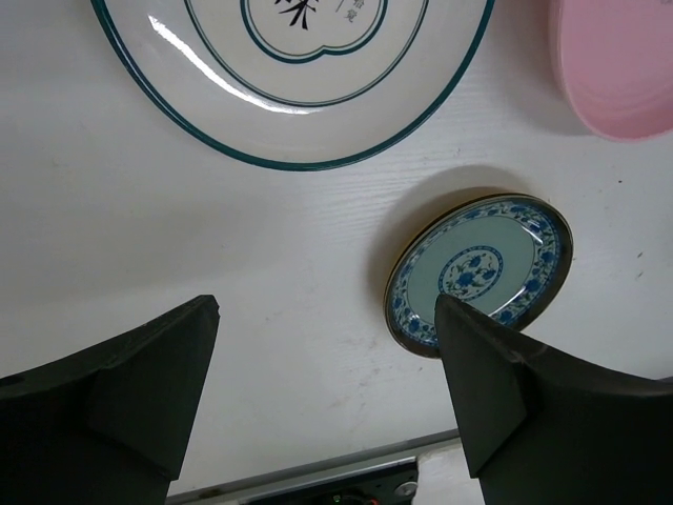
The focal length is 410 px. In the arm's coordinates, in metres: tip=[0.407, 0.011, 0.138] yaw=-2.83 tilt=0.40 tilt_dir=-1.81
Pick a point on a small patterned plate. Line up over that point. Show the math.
Small patterned plate: at (498, 253)
Going straight down, the gripper lands at: (286, 184)
Error right in the image ≈ 0.155 m
Error up in the image ≈ -0.068 m
Image right, in the arm's axes = (cos(yaw), sin(yaw)) = (cos(-2.83), sin(-2.83)) = (-0.952, -0.307)
Image up, in the arm's axes = (-sin(yaw), cos(yaw)) = (0.307, -0.952)
Move = error right * image right + error up * image up = 0.155 * (-0.952, -0.307) + (-0.068) * (0.307, -0.952) = (-0.168, 0.017) m
Goal = tip + move = (0.407, 0.011) + (-0.168, 0.017) = (0.239, 0.028) m
Length of the move = sqrt((-0.168)^2 + 0.017^2) = 0.169 m
Lined up already (within 0.02 m)? 0.169 >= 0.02, so no
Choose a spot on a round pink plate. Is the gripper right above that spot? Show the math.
Round pink plate: at (611, 44)
Going straight down, the gripper lands at: (286, 184)
Error right in the image ≈ 0.202 m
Error up in the image ≈ 0.072 m
Image right, in the arm's axes = (cos(yaw), sin(yaw)) = (cos(-2.83), sin(-2.83)) = (-0.952, -0.307)
Image up, in the arm's axes = (-sin(yaw), cos(yaw)) = (0.307, -0.952)
Move = error right * image right + error up * image up = 0.202 * (-0.952, -0.307) + 0.072 * (0.307, -0.952) = (-0.170, -0.131) m
Goal = tip + move = (0.407, 0.011) + (-0.170, -0.131) = (0.237, -0.120) m
Length of the move = sqrt((-0.170)^2 + (-0.131)^2) = 0.215 m
Lined up (within 0.02 m)? 0.215 >= 0.02, so no
